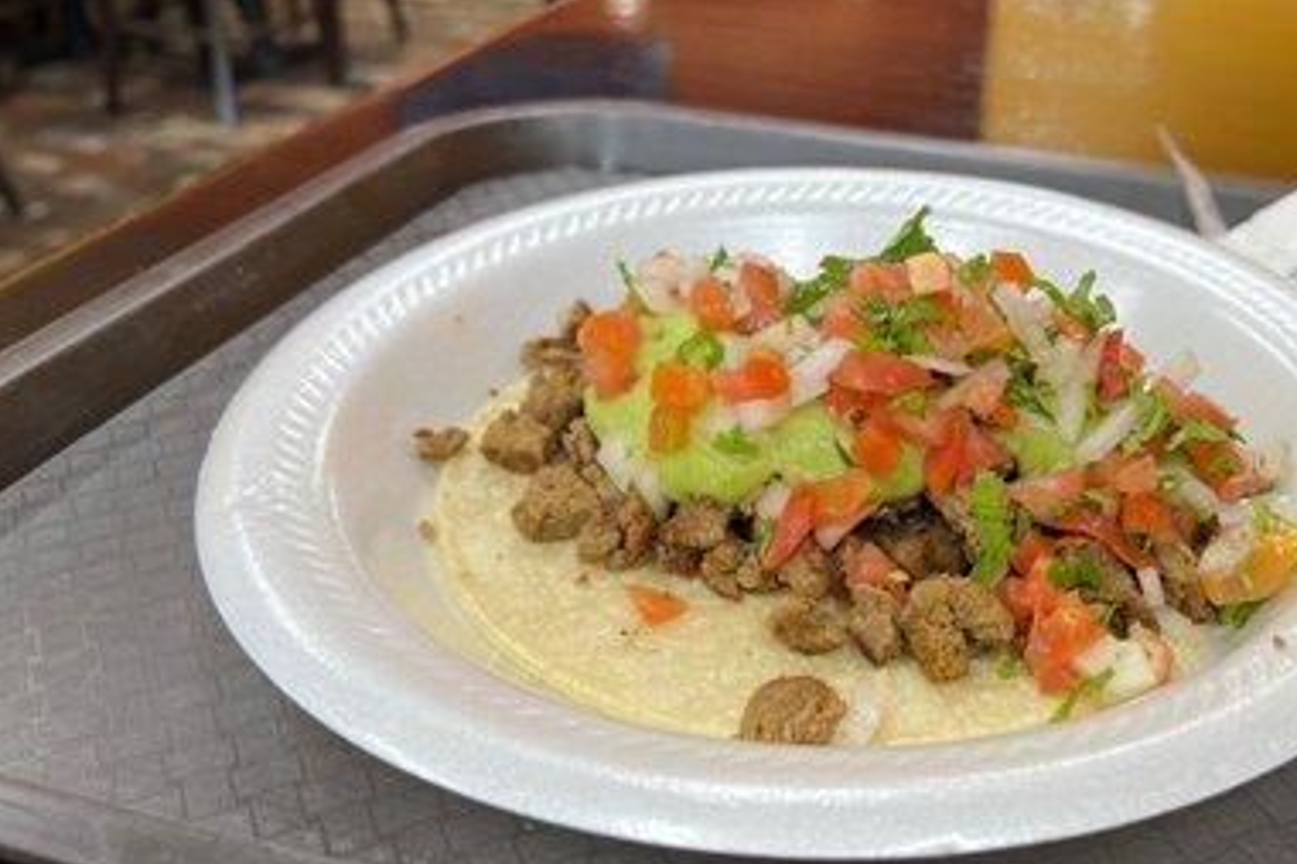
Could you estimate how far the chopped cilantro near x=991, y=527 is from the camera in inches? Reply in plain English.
It's roughly 15.1 inches from the lens.

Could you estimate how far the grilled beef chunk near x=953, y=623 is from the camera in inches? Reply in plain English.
It's roughly 14.6 inches from the lens.

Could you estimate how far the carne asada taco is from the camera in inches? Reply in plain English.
It's roughly 15.3 inches from the lens.

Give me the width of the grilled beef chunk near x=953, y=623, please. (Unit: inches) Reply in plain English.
My estimate is 0.7 inches.

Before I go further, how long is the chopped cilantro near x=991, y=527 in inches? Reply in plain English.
I'd guess 0.8 inches.

